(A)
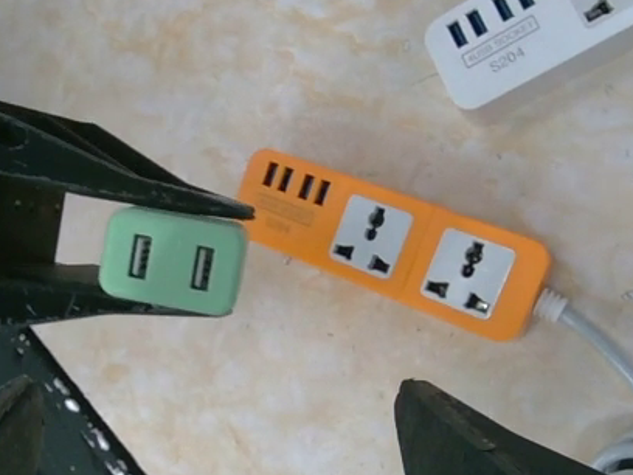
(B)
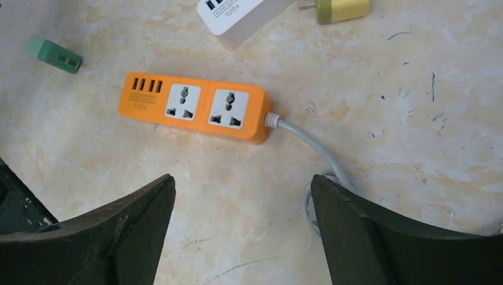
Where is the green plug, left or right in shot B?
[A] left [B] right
[A]
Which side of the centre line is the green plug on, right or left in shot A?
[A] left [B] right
[A]
